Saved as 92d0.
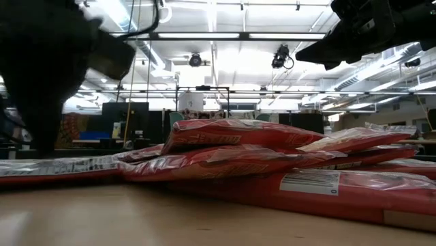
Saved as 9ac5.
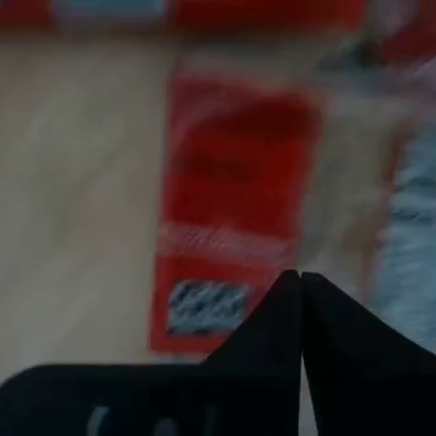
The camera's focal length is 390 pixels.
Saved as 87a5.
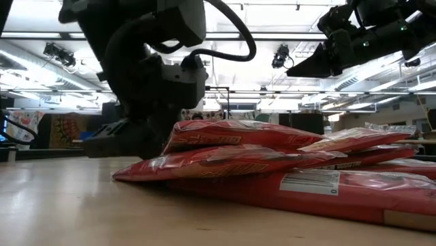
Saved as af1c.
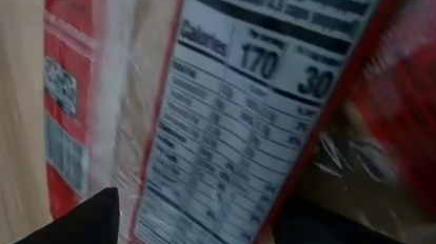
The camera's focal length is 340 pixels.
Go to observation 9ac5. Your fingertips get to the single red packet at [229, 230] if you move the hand 24 mm to the left, 6 mm up and 30 mm forward.
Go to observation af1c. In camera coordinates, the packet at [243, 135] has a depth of 94 mm.
